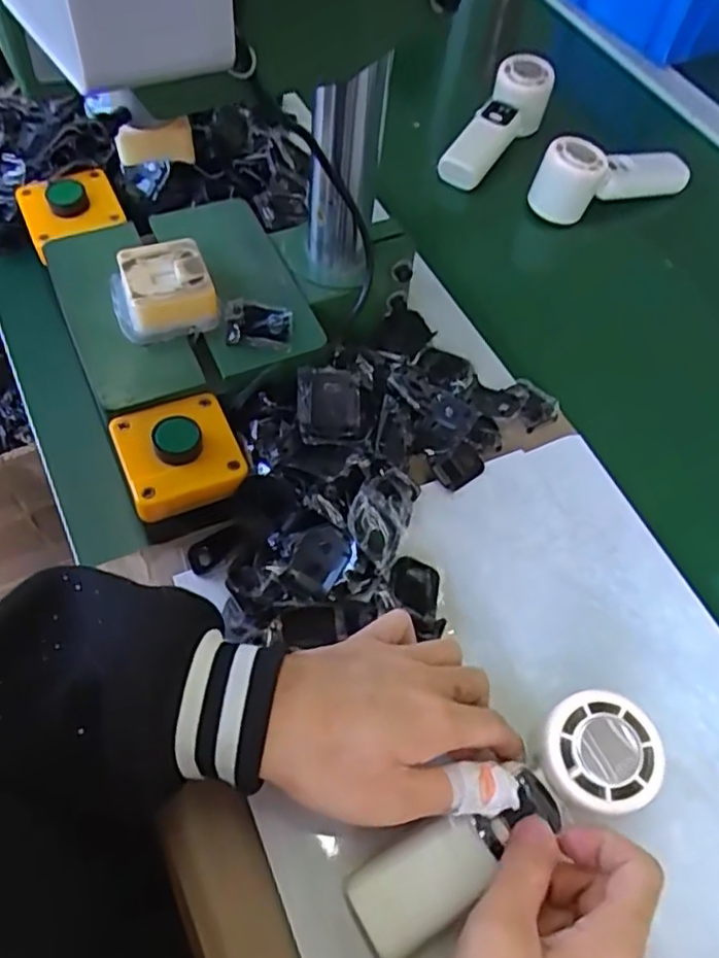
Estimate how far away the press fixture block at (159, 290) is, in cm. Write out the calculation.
Endpoints: (112, 302), (213, 283)
Actual span ≈ 6.9 cm
Span in pixels = √((213 - 112)² + (302 - 283)²) = 103 px
Focal length ≈ 670 px
Depth = focal length · actual span / span in pixels = 670 · 6.9 / 103 = 44.9 cm
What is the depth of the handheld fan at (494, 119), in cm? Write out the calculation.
Endpoints: (543, 58), (459, 190)
Actual span ≈ 15.6 cm
Span in pixels = √((543 - 459)² + (190 - 58)²) = 156 px
Depth = focal length · actual span / span in pixels = 670 · 15.6 / 156 = 67.0 cm
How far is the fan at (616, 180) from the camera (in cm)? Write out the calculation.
Endpoints: (540, 162), (686, 186)
Actual span ≈ 14.1 cm
Span in pixels = √((686 - 540)² + (186 - 162)²) = 148 px
Depth = focal length · actual span / span in pixels = 670 · 14.1 / 148 = 63.8 cm
